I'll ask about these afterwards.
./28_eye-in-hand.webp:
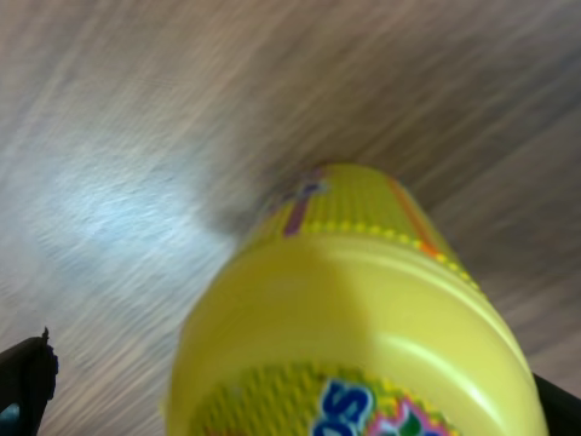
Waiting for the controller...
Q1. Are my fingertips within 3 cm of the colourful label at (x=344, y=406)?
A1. no

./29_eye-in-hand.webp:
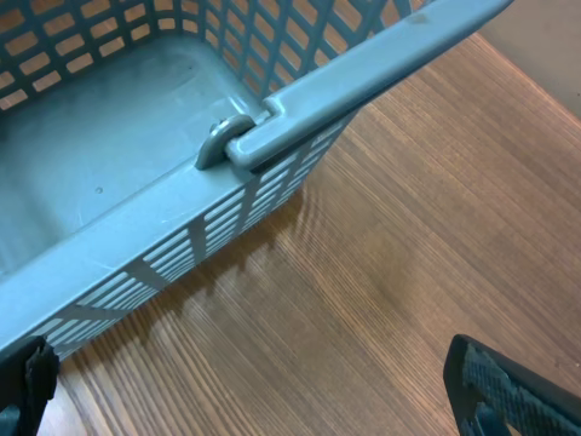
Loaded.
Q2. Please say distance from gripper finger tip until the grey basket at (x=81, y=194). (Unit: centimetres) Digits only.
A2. 32.5

